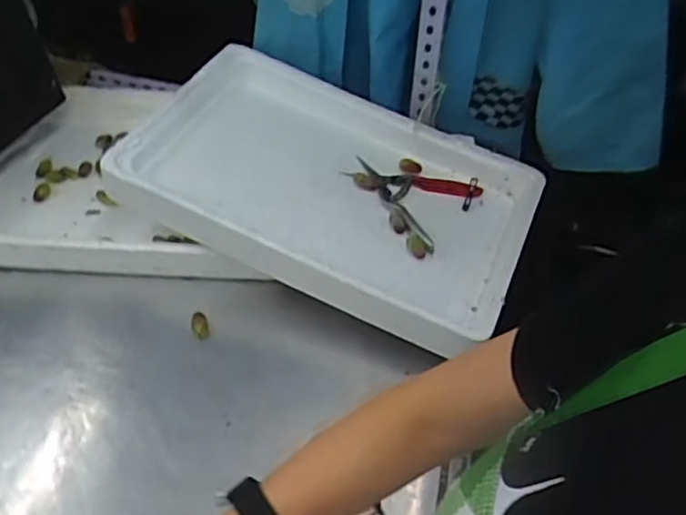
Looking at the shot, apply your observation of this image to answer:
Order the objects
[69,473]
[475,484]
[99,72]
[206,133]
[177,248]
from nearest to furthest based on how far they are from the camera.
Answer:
[475,484] → [69,473] → [177,248] → [206,133] → [99,72]

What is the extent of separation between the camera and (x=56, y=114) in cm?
94.8

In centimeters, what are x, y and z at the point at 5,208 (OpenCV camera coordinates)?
(-44.0, -6.3, 83.8)

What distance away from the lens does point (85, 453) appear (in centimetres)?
64.1

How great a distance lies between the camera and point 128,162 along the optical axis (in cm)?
75.2

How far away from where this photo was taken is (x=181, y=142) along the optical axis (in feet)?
2.670

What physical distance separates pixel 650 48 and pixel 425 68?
10.96 inches

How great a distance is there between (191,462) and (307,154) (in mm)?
422

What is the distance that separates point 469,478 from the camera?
30.5cm

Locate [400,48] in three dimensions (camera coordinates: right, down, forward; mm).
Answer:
(84, -302, 932)

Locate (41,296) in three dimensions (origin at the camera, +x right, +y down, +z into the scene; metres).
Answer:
(-0.377, 0.048, 0.805)

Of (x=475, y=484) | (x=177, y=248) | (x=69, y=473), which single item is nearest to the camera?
(x=475, y=484)

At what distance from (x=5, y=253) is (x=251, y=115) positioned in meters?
0.358

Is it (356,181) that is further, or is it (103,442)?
(356,181)

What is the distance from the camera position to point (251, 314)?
2.723 ft

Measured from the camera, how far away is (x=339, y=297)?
702mm

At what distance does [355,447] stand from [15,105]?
27.98 inches

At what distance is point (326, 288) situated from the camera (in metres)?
0.704

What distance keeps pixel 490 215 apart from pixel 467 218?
3.3 cm

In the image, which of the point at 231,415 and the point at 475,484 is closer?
the point at 475,484

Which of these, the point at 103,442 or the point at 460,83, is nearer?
the point at 103,442

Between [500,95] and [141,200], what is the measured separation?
505 mm

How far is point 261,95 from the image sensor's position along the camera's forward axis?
2.982 ft
